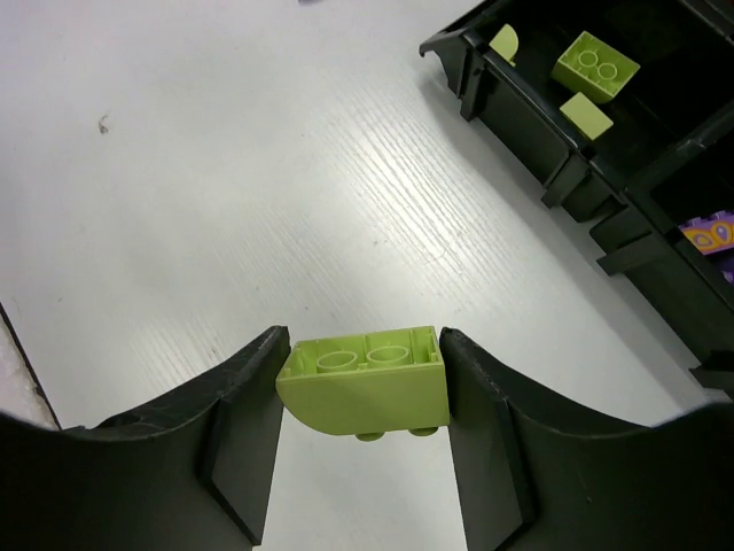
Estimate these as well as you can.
Relative to the camera, the point at 649,371 sits at a depth of 29.2 cm.
Of the point at 555,110 and the point at 279,79, the one with the larger depth is the point at 279,79.
The point at 250,17 lies at a distance from the point at 447,71 of about 18.3 cm.
When the point at 250,17 and the point at 521,94 are compared by camera distance, the farther is the point at 250,17.
Seen from the camera, the point at 447,71 lies at a depth of 32.7 cm.
The point at 258,108 sits 36.3 cm from the camera.
